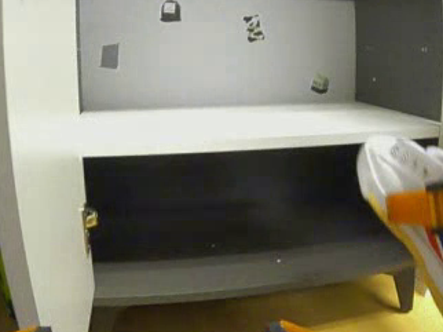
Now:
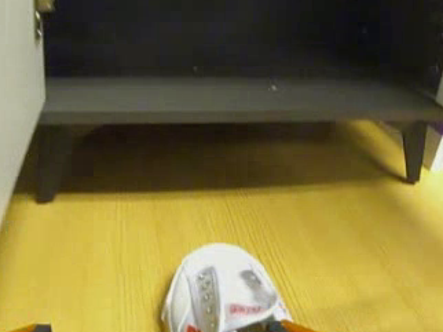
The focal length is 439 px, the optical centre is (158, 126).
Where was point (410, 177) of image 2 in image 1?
[403, 305]
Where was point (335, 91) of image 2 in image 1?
[333, 256]
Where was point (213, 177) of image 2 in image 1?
[233, 326]
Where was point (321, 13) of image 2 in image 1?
[322, 167]
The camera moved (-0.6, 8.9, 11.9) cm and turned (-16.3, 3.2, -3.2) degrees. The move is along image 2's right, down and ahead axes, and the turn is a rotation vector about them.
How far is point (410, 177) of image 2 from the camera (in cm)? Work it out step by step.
Same point in image 1: (403, 305)
Lens distortion: too large to triangulate
Depth ≈ 50.8 cm
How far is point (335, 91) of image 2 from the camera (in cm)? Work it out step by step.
Same point in image 1: (333, 256)
Lens distortion: too large to triangulate
Depth ≈ 46.9 cm
